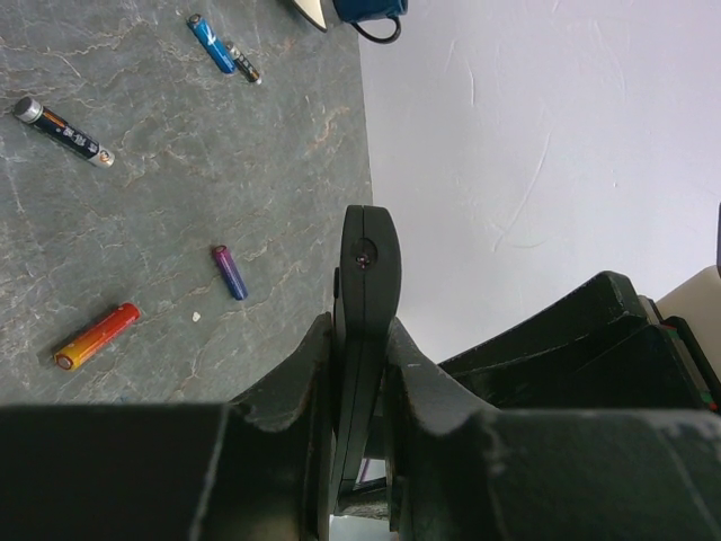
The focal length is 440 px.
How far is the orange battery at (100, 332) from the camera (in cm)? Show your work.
Real size: about 4.3 cm
Edges: (59, 367), (134, 306)
Size in pixels = sqrt((134 - 59)^2 + (367 - 306)^2) = 97 px
Distance from the camera = focal length * real size / size in pixels = 440 * 4.3 / 97 = 19.5 cm
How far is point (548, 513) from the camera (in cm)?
2.9
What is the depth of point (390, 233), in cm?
10.7
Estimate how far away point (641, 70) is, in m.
0.617
